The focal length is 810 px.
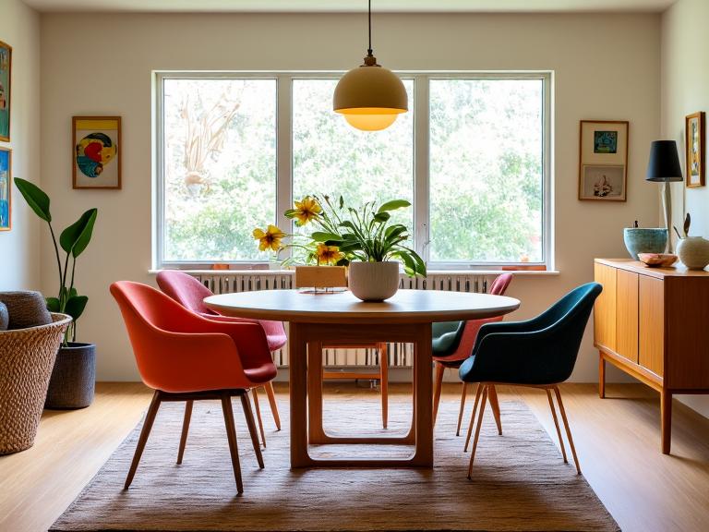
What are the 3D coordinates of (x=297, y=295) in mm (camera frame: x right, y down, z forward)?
(-267, 137, 3793)

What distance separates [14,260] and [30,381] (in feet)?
4.94

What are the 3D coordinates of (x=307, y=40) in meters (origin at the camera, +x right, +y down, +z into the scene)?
(-0.31, -1.49, 5.33)

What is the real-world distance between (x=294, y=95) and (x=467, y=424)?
255cm

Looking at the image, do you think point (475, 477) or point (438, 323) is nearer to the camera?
point (475, 477)

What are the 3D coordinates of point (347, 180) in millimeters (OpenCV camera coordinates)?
(-47, -582, 5488)

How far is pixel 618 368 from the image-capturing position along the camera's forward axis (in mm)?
4930

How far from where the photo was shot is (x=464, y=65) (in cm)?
534

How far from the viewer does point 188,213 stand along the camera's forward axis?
5516 millimetres

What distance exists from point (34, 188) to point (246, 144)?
1.51 m

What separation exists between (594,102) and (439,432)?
2.59 meters

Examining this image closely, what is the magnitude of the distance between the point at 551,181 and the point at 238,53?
226 cm

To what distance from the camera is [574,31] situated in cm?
533

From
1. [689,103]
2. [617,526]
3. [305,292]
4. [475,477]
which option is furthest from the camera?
[689,103]

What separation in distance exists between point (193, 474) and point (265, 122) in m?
2.81

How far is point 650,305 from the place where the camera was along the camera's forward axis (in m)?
4.00

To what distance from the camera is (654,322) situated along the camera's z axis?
12.9ft

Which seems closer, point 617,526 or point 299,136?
point 617,526

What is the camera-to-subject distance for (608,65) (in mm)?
5336

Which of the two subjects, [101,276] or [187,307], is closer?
[187,307]

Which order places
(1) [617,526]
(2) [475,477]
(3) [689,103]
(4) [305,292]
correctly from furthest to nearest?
(3) [689,103] > (4) [305,292] > (2) [475,477] > (1) [617,526]

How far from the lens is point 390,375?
546cm

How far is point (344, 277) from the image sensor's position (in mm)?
3791
